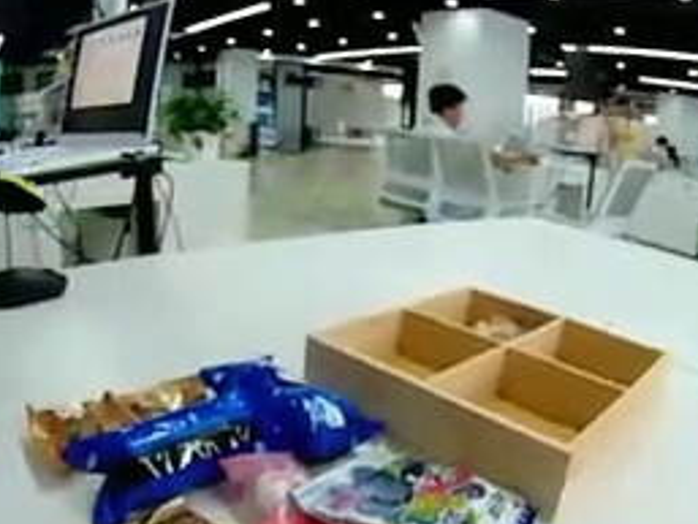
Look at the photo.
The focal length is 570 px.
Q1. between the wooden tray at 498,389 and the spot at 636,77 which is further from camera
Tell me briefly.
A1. The spot at 636,77 is the farther one.

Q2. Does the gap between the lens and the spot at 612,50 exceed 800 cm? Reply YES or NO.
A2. NO

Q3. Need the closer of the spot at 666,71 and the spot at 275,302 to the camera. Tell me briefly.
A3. The spot at 275,302, by the look of it.

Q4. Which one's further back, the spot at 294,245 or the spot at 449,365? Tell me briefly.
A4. The spot at 294,245 sits farther back.

